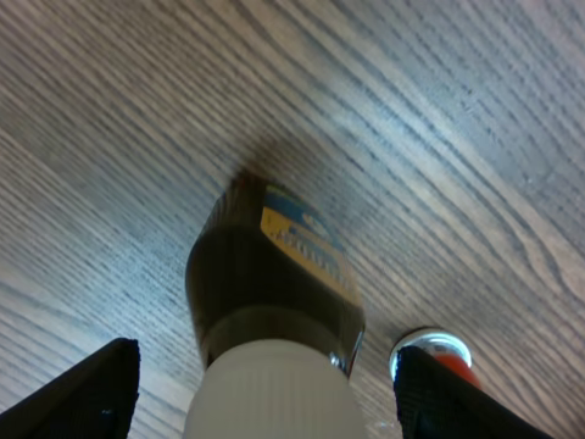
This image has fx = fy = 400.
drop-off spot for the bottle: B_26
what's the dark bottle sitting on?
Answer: a wood-grain surface
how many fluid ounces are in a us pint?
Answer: 16 fluid ounces
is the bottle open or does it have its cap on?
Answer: it's shut, with a pale cap on top.
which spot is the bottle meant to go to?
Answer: B_26
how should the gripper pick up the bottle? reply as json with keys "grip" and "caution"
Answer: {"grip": "close the fingers evenly on either side of it", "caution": "hold it firmly but don't squeeze too hard, and keep it level"}
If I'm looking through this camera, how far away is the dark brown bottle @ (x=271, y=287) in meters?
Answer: 0.083 m
